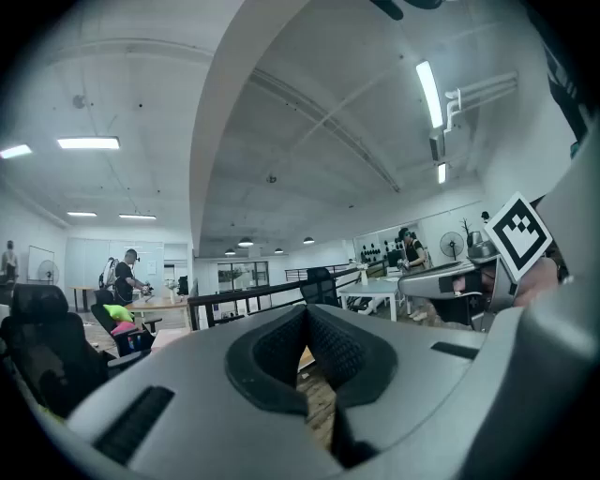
**What's the distance from my viewpoint to point <179, 207>?**
About 3.95 meters.

**quick check: point <405, 268> or point <361, 142> closer to cam?**
Point <405, 268>.

**Need depth of point <383, 220> from the camera.**
About 5.30 meters.

**Say which is more distant from the camera: point <232, 293> or point <212, 221>.**
Point <212, 221>.

**2 meters: is point <401, 202> farther than that from the camera? Return a boolean.**
True

